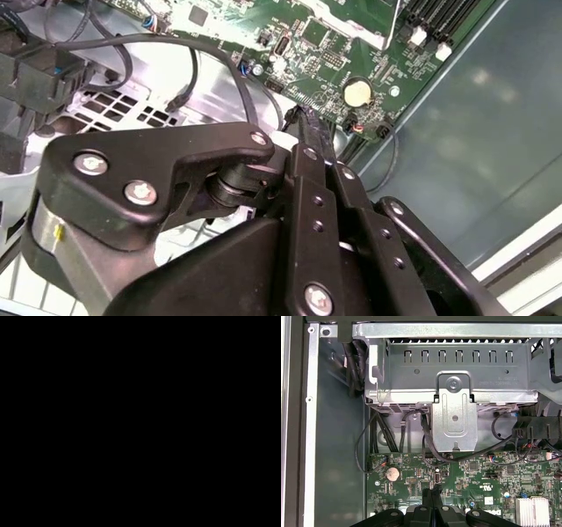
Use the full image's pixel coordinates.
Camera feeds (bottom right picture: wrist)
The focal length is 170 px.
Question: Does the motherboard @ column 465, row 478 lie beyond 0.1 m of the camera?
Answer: yes

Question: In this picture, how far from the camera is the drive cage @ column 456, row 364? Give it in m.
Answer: 0.192 m

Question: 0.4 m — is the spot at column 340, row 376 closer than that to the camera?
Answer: yes

